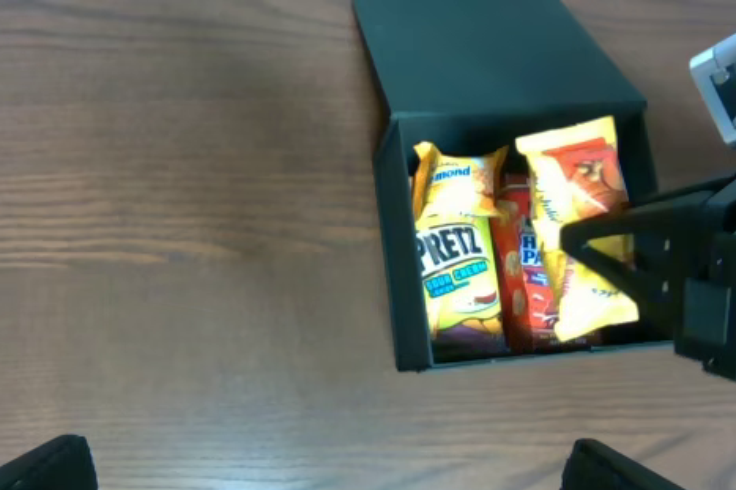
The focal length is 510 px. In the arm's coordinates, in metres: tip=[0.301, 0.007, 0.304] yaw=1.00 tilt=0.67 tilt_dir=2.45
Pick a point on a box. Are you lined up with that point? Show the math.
Box: at (494, 71)
Spot straight below the gripper: (282, 409)
Offset right in the image ~ 0.160 m
Offset up in the image ~ 0.265 m
Image right, in the arm's axes = (cos(yaw), sin(yaw)) = (cos(1.00), sin(1.00)) = (0.540, 0.841)
Image up, in the arm's axes = (-sin(yaw), cos(yaw)) = (-0.841, 0.540)
Move = offset right * image right + offset up * image up = 0.160 * (0.540, 0.841) + 0.265 * (-0.841, 0.540) = (-0.136, 0.278) m
Target = tip + move = (0.301, 0.007) + (-0.136, 0.278) = (0.165, 0.285) m
Distance to move = sqrt((-0.136)**2 + 0.278**2) = 0.309 m
Lined up (within 0.02 m)? 0.309 >= 0.02, so no
